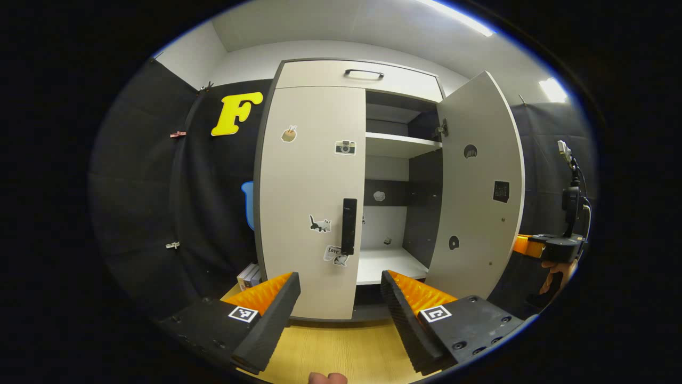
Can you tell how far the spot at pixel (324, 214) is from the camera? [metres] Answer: Its depth is about 0.391 m.
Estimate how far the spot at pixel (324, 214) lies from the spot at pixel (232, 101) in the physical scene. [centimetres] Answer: Best guess: 91.9 cm.
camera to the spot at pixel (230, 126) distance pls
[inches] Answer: It's 27.4 in away.
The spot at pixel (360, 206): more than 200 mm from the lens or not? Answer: Yes.
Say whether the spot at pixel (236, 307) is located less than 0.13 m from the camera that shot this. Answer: Yes.
